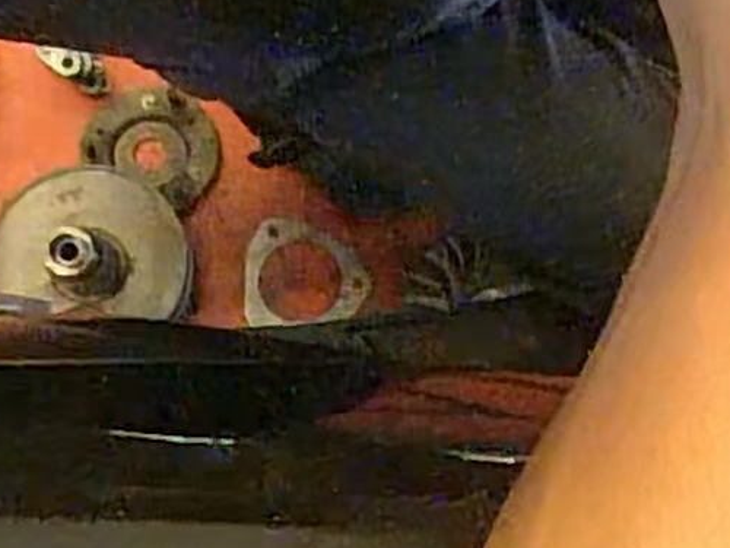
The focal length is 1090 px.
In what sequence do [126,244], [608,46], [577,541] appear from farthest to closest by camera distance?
[126,244] → [608,46] → [577,541]

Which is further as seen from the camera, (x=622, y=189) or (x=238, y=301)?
(x=238, y=301)

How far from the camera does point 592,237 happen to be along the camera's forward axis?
0.598m

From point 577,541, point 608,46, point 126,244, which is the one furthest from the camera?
point 126,244

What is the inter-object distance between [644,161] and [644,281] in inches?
15.26

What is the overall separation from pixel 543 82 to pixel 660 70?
7.0cm

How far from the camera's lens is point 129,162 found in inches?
35.57

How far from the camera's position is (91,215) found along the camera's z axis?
0.870 meters

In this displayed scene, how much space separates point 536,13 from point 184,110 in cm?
41.2

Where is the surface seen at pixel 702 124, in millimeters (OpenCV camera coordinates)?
(62, -27, 199)

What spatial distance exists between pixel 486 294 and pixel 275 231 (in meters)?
0.304

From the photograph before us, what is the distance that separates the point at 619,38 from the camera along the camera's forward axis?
1.877ft

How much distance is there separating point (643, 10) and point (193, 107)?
0.469m

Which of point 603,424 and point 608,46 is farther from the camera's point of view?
point 608,46

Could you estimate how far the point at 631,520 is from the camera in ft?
0.585

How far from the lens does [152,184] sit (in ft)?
2.923

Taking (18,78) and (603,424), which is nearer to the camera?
(603,424)

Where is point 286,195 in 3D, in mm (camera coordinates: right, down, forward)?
(-64, -65, 901)

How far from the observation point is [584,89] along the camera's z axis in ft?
1.938

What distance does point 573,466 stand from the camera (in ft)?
0.633

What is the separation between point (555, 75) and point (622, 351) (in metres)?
0.426

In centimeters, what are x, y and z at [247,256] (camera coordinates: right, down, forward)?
(-9.6, -1.4, 89.3)

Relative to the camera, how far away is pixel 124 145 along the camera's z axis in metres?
0.909
